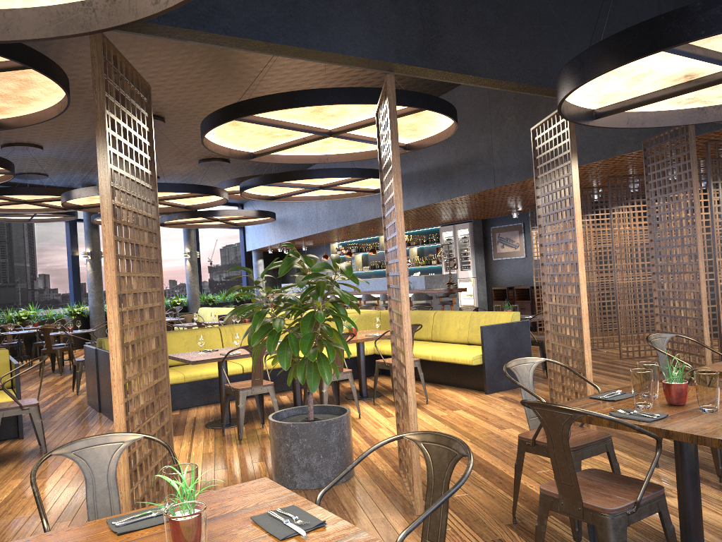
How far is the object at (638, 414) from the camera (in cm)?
284.1
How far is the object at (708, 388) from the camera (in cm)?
282.2
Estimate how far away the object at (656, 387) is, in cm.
316.4
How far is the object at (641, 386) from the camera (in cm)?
297.1
